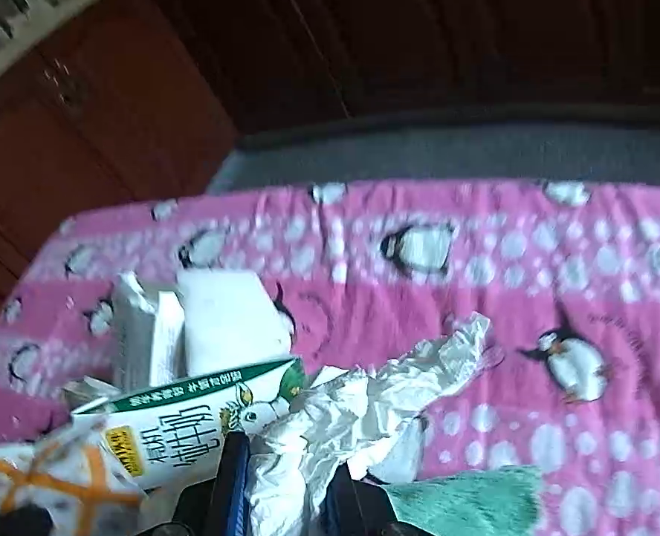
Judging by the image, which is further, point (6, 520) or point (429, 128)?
point (429, 128)

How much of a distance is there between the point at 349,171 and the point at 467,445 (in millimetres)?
1104

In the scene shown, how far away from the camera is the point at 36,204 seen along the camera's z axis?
0.845 m

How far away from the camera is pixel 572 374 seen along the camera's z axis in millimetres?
214

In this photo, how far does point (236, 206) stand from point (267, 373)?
0.234m

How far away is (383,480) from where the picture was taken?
21.4 cm

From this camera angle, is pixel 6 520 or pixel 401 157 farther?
pixel 401 157

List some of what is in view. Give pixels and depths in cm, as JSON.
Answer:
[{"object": "teal cloth", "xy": [470, 511], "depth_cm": 15.9}, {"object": "crumpled white paper", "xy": [366, 399], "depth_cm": 11.5}]

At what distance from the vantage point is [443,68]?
3.681 ft

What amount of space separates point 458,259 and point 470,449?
0.407 feet

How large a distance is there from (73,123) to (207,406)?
0.985m

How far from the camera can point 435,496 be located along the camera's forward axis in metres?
0.169

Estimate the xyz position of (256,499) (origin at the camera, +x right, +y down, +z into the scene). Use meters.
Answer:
(-0.015, 0.051, 0.091)

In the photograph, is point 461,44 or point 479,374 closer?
point 479,374

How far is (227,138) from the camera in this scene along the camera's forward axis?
1.436 metres

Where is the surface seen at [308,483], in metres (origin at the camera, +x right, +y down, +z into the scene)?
(-0.004, 0.049, 0.096)

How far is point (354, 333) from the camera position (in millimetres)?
281

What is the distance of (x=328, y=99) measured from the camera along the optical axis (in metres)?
1.302
